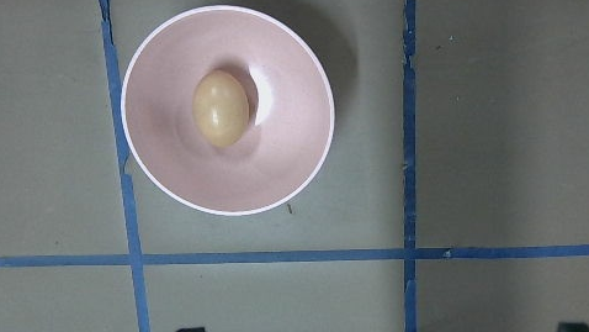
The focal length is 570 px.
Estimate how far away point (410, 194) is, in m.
0.478
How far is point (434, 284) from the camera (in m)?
0.497
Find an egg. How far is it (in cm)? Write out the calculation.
Location: (222, 110)
Endpoints: (198, 85), (244, 131)
Span in the image = √((244 − 198)² + (131 − 85)²) = 65 px
Actual span ≈ 4.9 cm
Distance = focal length × actual span / span in the image = 570 × 4.9 / 65 = 43.0 cm
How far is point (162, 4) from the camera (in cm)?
44.9
